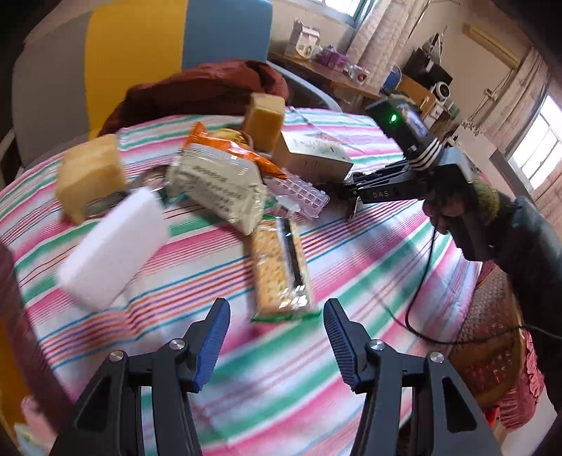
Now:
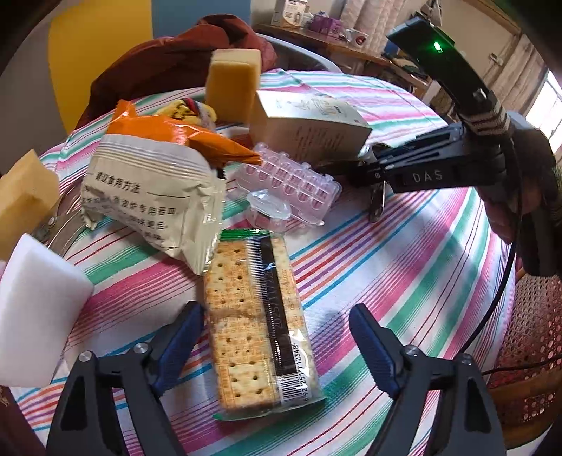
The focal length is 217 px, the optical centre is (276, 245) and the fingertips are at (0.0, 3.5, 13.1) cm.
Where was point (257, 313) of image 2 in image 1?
[282, 257]
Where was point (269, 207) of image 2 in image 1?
[288, 204]
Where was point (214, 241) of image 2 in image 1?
[258, 218]
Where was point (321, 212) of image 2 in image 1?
[317, 210]
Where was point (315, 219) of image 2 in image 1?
[313, 214]
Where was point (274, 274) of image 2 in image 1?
[291, 238]
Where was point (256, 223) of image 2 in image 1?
[278, 213]
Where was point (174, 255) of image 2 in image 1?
[234, 222]
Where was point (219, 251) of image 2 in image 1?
[261, 223]
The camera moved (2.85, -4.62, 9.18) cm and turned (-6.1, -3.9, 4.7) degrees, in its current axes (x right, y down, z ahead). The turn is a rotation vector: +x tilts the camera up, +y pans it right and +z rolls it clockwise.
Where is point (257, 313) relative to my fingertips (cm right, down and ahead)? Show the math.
In image 1: (282, 257)
Lens distortion: small
Corrected for the turn = (282, 257) rotated by (6.1, 3.9, -4.7) degrees = (297, 233)
Shift in y = 233 - 313 = -80 px
Pixels from centre = 233 - 245 = -12 px
Depth = (focal length × move down - pixels from centre × move ahead) / shift = (217 × (-4.62) - (-12) × 9.18) / (-80) = (-1002.54 - (-110.16)) / (-80) = -892.38 / (-80) = 11.2 cm
Right of the camera = (x - centre x) × depth / focal length = (257 - 276) × 11.2 / 217 = -1.0 cm
Down from the camera = (y - centre y) × depth / focal length = (313 - 245) × 11.2 / 217 = 3.5 cm
Offset = (right, down, depth) - fingertips = (-1.0, 3.5, 11.2) - (0.0, 3.5, 13.1) = (-1.0, 0.0, -1.9) cm
Between the fingers? yes
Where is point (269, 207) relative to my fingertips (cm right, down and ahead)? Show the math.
In image 1: (288, 204)
Lens distortion: small
Corrected for the turn = (288, 204) rotated by (6.1, 3.9, -4.7) degrees = (299, 178)
Shift in x = 299 - 269 = 30 px
Pixels from centre = 299 - 276 = 23 px
Depth = (focal length × move right - pixels from centre × move ahead) / shift = (217 × 2.85 - 23 × 9.18) / 30 = (618.45 - 211.14) / 30 = 407.31 / 30 = 13.6 cm
Right of the camera = (x - centre x) × depth / focal length = (269 - 276) × 13.6 / 217 = -0.4 cm
Down from the camera = (y - centre y) × depth / focal length = (207 - 245) × 13.6 / 217 = -2.4 cm
Offset = (right, down, depth) - fingertips = (-0.4, -2.4, 13.6) - (0.0, 3.5, 13.1) = (-0.4, -5.9, 0.5) cm
Between the fingers? no
